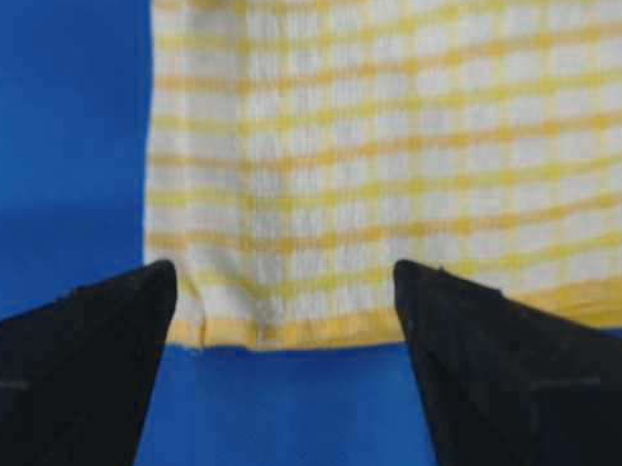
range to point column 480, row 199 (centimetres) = 25
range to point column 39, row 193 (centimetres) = 28
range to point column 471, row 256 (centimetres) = 25
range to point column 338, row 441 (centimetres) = 24
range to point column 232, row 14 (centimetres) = 28
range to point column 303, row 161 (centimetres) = 26
